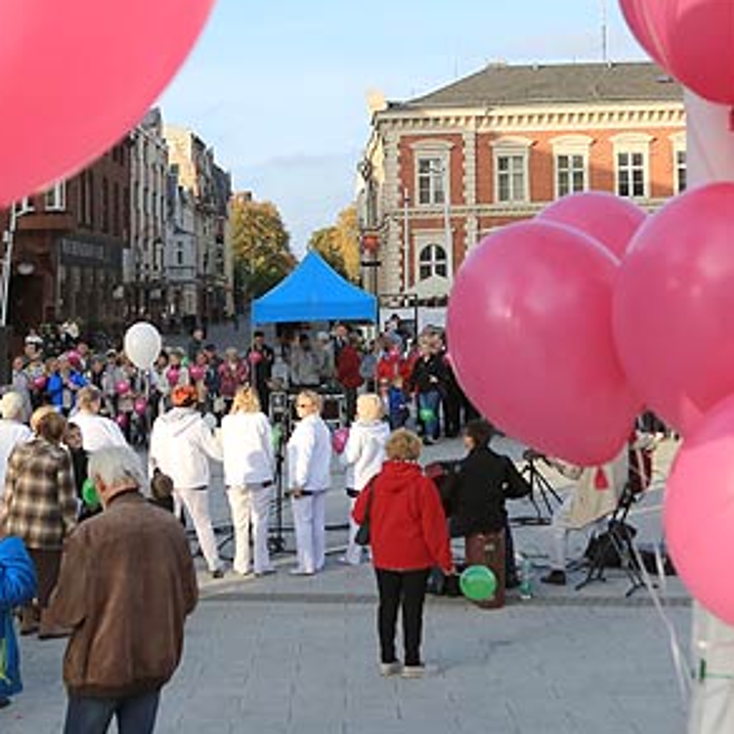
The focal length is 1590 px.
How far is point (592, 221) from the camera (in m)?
4.402
